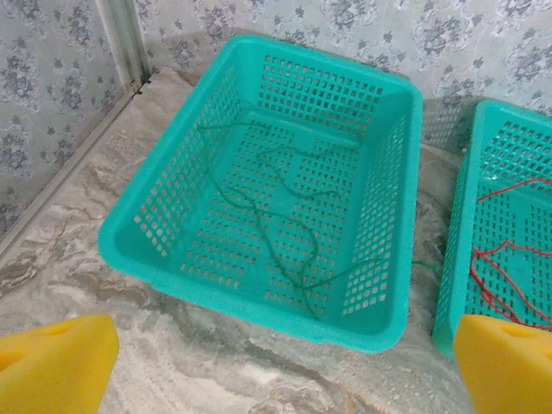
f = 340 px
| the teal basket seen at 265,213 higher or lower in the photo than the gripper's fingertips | higher |
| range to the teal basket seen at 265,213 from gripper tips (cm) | 33 |
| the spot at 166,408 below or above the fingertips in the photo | below |
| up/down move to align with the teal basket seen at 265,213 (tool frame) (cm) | 12 down |
